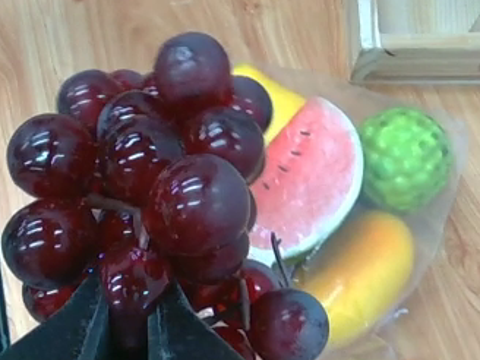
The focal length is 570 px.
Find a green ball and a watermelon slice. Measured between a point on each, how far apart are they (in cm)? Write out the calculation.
Green ball: at (406, 147), depth ≈ 40.0 cm
Watermelon slice: at (308, 186), depth ≈ 38.5 cm
Gap in the image plane ≈ 7.9 cm
Depth gap = 40.0 - 38.5 = 1.5 cm
Distance = √(gap in the image plane² + depth gap²) = √(7.9² + 1.5²) = 8.0 cm
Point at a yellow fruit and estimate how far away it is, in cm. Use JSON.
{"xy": [360, 271], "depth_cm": 38.8}
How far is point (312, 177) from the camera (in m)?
0.387
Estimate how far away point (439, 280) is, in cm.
43.9
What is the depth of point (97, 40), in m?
0.552
